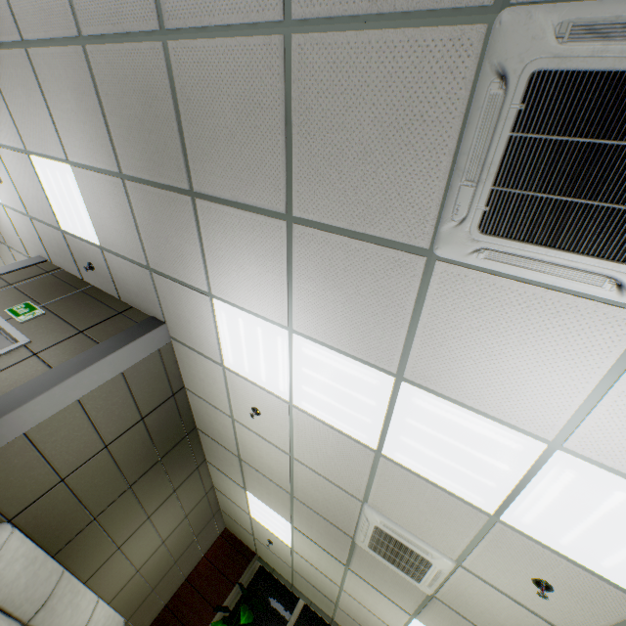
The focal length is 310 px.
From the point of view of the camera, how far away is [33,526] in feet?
11.4

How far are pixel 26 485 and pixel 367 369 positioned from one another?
3750mm

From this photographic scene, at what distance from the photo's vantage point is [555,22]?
1.11 meters

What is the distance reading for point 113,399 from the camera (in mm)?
3799

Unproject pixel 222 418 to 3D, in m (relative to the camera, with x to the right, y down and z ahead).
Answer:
(-1.31, 1.52, 4.53)

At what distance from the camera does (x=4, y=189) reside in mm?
4922

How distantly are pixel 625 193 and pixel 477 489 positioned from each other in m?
2.23

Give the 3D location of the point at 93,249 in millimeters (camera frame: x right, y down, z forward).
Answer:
(-2946, -846, 4199)

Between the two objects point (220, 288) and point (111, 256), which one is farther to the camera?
point (111, 256)

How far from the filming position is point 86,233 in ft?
13.4

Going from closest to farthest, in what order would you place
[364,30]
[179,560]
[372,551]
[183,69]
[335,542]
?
[364,30], [183,69], [372,551], [335,542], [179,560]

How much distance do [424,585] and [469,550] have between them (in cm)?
110

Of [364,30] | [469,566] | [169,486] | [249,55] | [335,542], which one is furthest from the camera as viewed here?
[169,486]

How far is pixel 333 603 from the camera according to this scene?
5848 millimetres

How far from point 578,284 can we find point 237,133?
2.14 m

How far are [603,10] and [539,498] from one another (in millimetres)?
2630

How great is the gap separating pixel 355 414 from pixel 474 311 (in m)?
1.49

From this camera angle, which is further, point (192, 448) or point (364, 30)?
point (192, 448)

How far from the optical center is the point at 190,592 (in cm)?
663

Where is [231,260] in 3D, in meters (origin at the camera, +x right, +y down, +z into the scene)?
(-0.72, -0.46, 2.76)

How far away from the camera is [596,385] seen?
5.42 ft

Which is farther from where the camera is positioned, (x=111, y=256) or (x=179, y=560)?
(x=179, y=560)

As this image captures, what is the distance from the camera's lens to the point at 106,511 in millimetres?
4277
